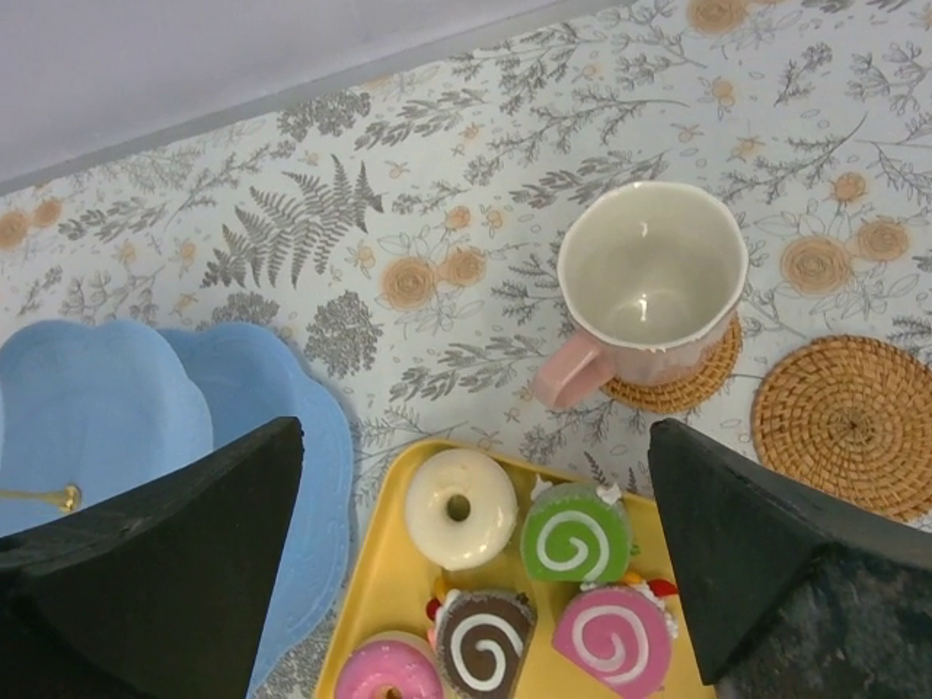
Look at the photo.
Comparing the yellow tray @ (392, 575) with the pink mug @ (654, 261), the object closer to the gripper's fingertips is the pink mug.
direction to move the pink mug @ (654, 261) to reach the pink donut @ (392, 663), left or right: left
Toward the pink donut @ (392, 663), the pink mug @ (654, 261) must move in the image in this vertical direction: down.
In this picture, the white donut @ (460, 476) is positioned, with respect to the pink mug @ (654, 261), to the left.
